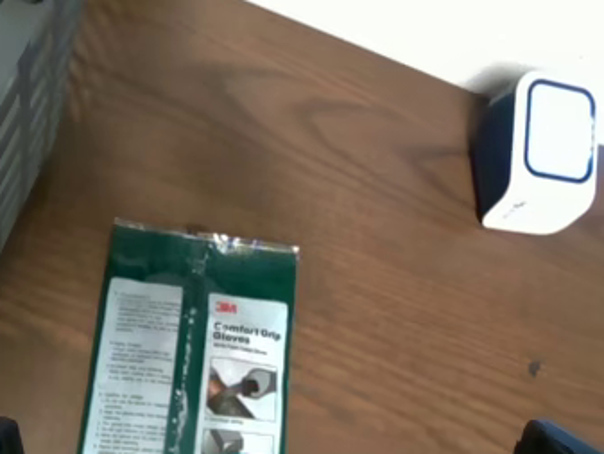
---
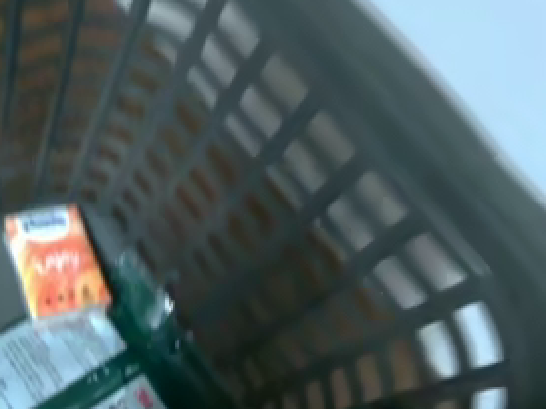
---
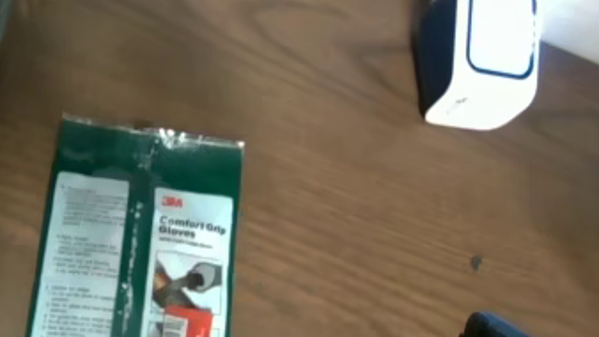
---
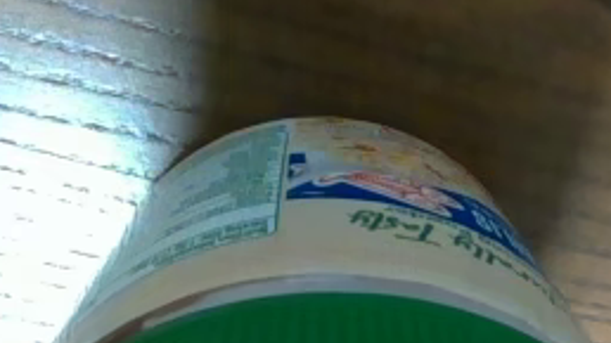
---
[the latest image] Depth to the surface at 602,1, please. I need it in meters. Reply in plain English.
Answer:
The surface at 602,1 sits about 0.113 m away.
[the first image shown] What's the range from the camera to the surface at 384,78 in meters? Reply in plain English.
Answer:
I'd say 0.576 m.
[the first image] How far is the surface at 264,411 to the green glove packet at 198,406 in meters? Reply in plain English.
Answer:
Roughly 0.048 m in a straight line.
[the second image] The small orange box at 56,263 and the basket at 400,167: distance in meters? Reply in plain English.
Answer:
It comes to 0.224 m.
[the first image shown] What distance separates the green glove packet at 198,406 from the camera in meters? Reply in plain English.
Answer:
The camera is 0.395 m from the green glove packet at 198,406.
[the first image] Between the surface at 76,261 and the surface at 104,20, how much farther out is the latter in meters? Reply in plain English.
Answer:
The surface at 104,20 is 0.087 m farther back.
